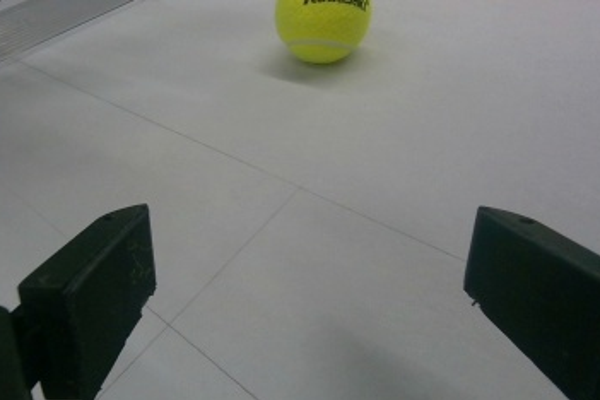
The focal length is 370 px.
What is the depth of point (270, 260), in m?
0.168
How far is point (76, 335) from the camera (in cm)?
6.2
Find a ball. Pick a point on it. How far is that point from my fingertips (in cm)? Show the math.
Where the fingertips would meet: at (304, 226), depth ≈ 11.2 cm
Ball: at (323, 26), depth ≈ 24.1 cm
Ahead = object depth − fingertip depth = 24.1 − 11.2 = 12.9 cm
Right of the fingertips ≈ 2.3 cm
Down from the fingertips ≈ -12.3 cm
Distance = √(ahead² + right² + down²) = √(12.9² + 2.3² + (-12.3)²) = 18.0 cm
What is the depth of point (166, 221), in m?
0.192
